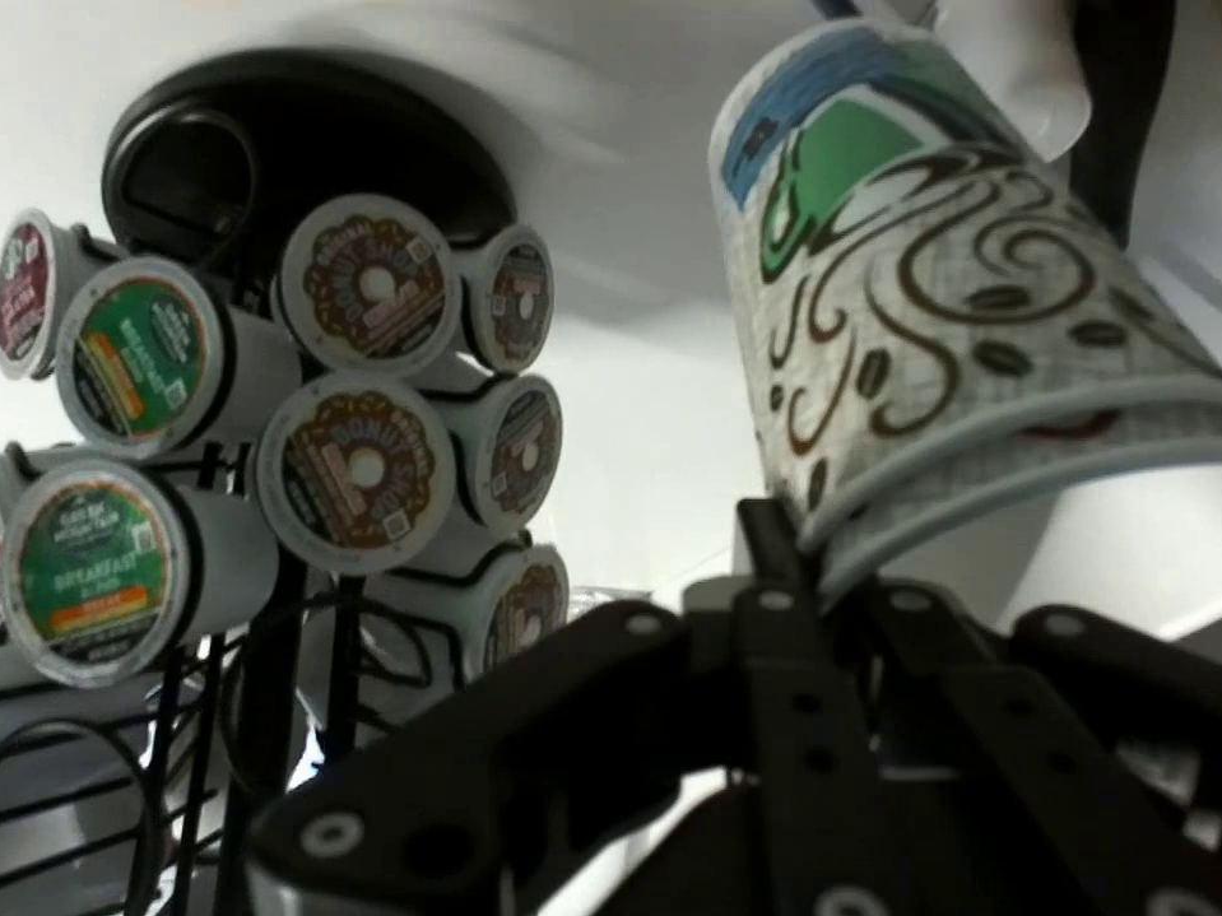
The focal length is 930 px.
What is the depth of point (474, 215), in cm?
34.2
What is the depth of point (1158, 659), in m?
0.113
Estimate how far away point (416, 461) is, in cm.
24.3
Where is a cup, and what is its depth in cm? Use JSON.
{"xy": [1025, 456], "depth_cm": 12.9}
